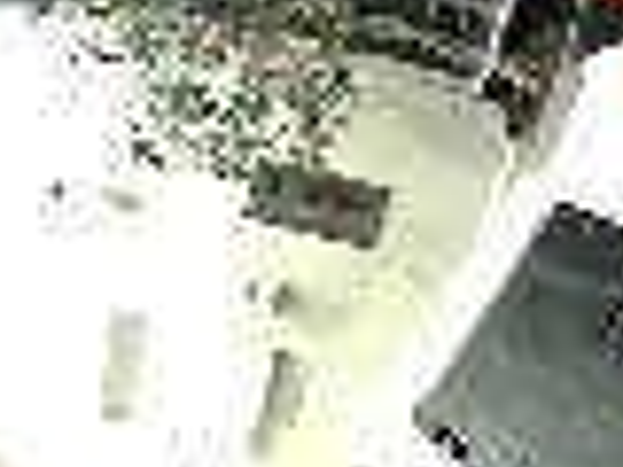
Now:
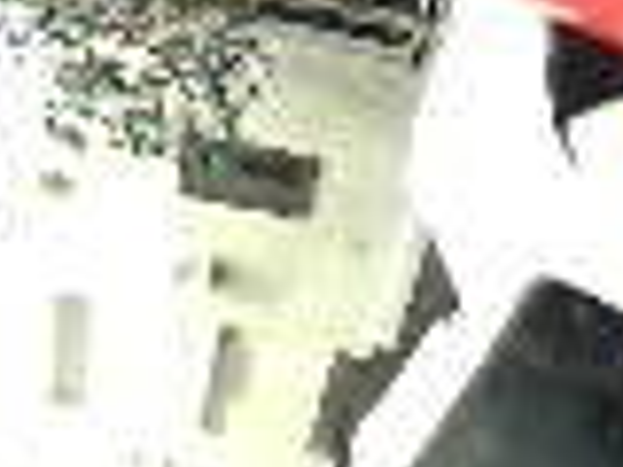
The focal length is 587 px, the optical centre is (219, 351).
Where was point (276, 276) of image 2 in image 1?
[337, 303]
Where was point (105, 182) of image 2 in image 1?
[171, 202]
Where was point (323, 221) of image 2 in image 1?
[387, 252]
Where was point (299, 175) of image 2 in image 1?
[369, 206]
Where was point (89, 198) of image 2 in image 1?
[155, 216]
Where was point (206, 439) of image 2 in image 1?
[255, 461]
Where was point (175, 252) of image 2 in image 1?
[236, 274]
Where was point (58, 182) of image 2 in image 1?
[126, 200]
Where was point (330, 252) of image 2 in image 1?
[392, 283]
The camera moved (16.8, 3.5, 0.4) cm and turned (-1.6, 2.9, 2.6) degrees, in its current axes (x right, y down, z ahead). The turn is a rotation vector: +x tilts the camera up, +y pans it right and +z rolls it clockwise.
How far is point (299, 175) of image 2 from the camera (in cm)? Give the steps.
Match in image 1: (369, 206)
Lens distortion: small
With the camera's turn undone = (369, 206) rotated by (1.6, -2.9, -2.6) degrees = (332, 184)
Shift in x = 332 - 299 = 33 px
Pixels from centre = 332 - 219 = 113 px
Depth = (focal length × move right - pixels from centre × move ahead) / shift = (587 × 16.8 - 113 × 0.4) / 33 = (9861.6 - 45.2) / 33 = 9816.4 / 33 = 297.5 cm
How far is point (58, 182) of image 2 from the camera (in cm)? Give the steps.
Match in image 1: (126, 200)
Lens distortion: too large to triangulate
Estimated depth ≈ 315.5 cm
